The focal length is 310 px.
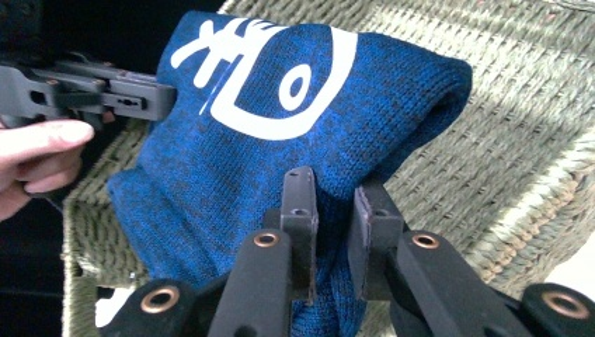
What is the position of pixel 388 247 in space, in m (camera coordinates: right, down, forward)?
(0.023, 0.020, 0.078)

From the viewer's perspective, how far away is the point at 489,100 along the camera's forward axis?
21.3cm

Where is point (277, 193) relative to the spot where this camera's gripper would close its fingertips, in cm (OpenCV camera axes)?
(-1.7, 0.2, 1.6)

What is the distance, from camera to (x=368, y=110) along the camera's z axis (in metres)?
0.093

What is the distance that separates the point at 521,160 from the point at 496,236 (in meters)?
0.136

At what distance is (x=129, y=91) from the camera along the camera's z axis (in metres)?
0.195

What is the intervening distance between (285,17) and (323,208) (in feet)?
0.769

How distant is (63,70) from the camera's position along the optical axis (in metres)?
0.208

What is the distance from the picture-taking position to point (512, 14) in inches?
8.98

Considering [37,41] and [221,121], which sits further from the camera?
[37,41]

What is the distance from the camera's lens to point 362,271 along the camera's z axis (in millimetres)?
81

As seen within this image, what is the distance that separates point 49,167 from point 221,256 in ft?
0.523

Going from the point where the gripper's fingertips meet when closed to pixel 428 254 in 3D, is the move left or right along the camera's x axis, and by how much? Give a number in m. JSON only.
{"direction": "right", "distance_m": 0.020}

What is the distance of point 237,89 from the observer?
170mm

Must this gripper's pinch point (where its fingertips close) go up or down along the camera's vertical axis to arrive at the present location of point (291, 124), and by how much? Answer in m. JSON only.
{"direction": "up", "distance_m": 0.028}

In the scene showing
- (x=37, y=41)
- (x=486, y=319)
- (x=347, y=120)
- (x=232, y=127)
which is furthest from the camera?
(x=37, y=41)

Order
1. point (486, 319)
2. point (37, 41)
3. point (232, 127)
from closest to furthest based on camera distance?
point (486, 319)
point (232, 127)
point (37, 41)

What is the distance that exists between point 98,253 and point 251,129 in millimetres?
185

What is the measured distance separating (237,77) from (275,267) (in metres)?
0.134

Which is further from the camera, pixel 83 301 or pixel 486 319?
pixel 83 301

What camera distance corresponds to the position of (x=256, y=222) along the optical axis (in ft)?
0.444

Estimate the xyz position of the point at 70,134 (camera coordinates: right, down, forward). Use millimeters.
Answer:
(-141, -22, 189)

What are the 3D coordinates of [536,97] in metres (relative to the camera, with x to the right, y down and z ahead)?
(0.156, -0.047, 0.195)

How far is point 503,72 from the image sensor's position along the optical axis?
0.704 ft

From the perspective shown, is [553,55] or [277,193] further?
[553,55]

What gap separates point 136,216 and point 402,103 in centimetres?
16.6

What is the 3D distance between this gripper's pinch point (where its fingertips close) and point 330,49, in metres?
0.060
